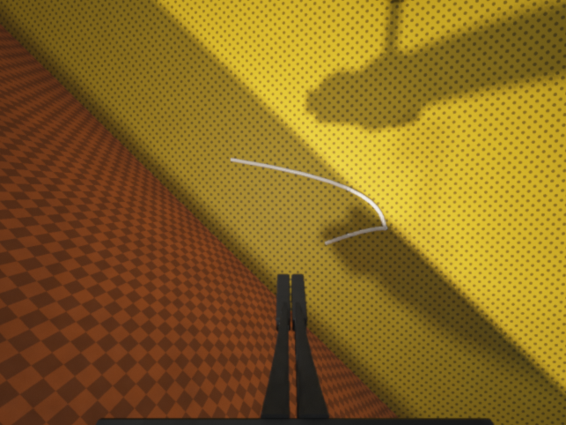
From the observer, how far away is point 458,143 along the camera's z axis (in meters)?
0.35

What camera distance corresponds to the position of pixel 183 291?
27.3 centimetres

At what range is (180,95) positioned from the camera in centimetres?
41.6

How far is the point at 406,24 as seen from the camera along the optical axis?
34.6cm

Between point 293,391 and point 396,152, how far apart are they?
376 mm

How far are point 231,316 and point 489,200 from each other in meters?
0.43

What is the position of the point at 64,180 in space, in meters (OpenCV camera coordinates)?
(-0.263, -0.038, 0.273)

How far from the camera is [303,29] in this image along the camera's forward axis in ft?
1.22

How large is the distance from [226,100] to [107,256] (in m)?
0.31

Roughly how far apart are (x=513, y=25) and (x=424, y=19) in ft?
0.40

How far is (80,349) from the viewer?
0.534 feet

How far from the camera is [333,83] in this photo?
37.1 centimetres

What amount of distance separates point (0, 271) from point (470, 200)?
54.5 cm

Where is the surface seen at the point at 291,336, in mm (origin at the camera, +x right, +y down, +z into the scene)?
(14, 203, 363)

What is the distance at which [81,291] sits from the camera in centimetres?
19.3

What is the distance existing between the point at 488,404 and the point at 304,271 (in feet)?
1.29

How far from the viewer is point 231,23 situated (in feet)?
1.27

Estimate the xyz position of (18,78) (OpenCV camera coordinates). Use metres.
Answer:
(-0.421, -0.212, 0.363)
